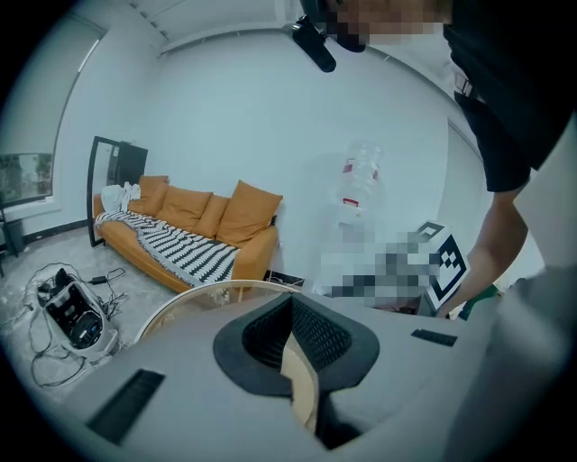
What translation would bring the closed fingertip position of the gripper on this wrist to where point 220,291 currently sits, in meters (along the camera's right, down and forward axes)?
(-0.296, 0.200, 0.383)

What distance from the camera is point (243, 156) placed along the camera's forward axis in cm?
115.6

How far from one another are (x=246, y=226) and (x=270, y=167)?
587 millimetres

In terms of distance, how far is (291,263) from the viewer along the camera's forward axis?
4.467 feet

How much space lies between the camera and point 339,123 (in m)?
1.05

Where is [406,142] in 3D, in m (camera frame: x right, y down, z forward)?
(1.225, -0.927, 1.041)

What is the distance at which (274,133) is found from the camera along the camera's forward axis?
1.10 meters

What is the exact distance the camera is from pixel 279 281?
1.40 metres

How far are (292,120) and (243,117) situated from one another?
479 millimetres

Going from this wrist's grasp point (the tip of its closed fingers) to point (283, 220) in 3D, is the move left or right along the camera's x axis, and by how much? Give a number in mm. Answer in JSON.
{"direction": "left", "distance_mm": 77}

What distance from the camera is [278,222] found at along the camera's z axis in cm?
128.1

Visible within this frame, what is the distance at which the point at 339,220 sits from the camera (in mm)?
921

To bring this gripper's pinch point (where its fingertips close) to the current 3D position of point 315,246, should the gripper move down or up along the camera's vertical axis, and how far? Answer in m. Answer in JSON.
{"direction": "down", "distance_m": 0.118}

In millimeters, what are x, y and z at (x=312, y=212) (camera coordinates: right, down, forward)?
(197, -153, 1233)

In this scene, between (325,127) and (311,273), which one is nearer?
(325,127)

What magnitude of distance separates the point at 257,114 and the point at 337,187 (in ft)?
3.42

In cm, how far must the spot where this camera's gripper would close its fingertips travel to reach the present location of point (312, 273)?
134.5

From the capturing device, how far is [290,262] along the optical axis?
1.36m

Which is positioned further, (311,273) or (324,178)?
(311,273)

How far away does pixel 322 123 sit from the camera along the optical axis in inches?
41.89

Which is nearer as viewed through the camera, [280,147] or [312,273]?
[280,147]

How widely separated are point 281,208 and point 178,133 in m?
1.50

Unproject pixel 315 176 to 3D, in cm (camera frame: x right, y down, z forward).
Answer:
(21.7, -47.4, 116.7)

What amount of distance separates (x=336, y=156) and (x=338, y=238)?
75.2 centimetres

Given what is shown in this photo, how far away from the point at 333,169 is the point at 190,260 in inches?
50.75
